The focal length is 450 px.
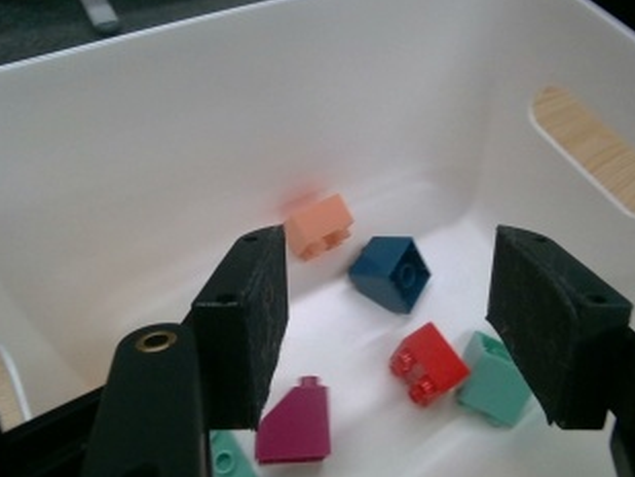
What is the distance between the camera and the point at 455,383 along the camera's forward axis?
8.57 inches

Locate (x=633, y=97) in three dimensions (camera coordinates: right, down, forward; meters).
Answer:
(0.136, -0.060, 0.181)

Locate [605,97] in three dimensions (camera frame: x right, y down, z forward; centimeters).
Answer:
(13.0, -6.4, 19.2)

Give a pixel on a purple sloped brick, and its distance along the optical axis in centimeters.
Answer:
[296, 422], 20.7 centimeters

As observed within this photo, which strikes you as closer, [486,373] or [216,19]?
[216,19]

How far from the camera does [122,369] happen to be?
0.212ft

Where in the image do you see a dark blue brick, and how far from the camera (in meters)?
(389, 270), 0.236 meters

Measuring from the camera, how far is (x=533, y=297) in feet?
0.270

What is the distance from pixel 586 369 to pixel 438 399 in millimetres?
176

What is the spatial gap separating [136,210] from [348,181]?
0.124m

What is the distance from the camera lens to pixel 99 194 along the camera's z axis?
0.180 metres

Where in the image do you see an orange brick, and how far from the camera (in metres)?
(319, 225), 0.248 metres

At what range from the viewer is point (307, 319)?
0.252 metres

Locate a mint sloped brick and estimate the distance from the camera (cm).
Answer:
[496,383], 22.0 cm

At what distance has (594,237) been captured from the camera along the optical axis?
222 millimetres

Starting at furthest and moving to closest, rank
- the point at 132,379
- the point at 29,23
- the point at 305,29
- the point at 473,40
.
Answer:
the point at 29,23
the point at 473,40
the point at 305,29
the point at 132,379

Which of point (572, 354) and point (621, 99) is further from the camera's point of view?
point (621, 99)

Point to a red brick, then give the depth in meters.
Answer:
[426,360], 0.223 meters

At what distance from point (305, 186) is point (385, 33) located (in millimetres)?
92

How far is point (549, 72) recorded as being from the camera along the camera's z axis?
210mm

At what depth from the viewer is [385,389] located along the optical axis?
23.5 centimetres

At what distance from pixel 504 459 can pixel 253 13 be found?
22.4cm
